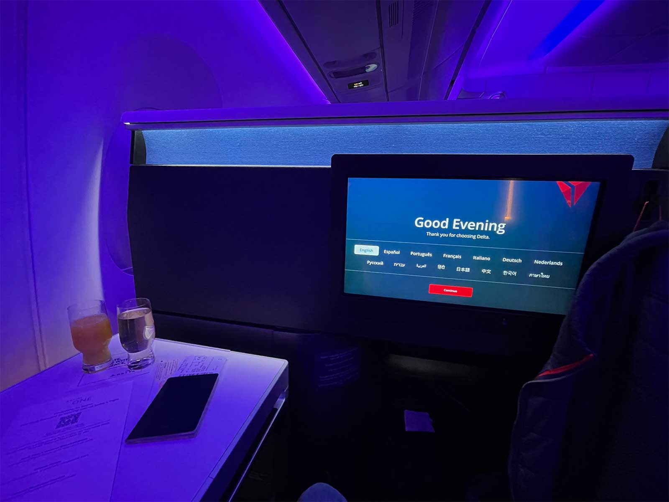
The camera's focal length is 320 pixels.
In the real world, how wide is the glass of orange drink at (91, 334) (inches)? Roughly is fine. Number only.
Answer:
2
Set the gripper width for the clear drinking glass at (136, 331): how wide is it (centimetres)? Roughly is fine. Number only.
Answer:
6
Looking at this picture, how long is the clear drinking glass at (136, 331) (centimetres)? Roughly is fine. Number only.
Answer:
11
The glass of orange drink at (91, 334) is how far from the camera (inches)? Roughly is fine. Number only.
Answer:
18
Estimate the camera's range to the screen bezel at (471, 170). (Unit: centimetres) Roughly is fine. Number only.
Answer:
45
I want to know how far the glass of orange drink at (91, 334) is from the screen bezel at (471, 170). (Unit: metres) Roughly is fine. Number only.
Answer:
0.59
